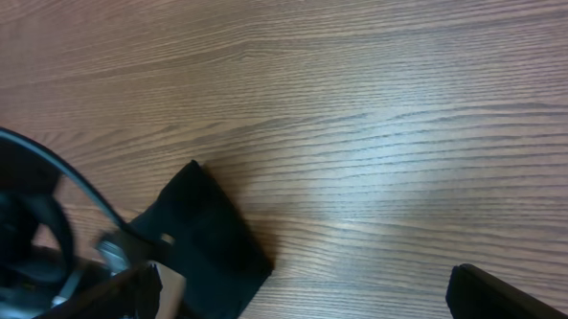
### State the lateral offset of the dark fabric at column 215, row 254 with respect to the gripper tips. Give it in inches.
Left by 4.3in

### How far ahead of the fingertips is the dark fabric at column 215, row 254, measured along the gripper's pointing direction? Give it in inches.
9.0in

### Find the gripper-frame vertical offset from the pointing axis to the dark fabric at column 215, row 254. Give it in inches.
Down by 7.3in

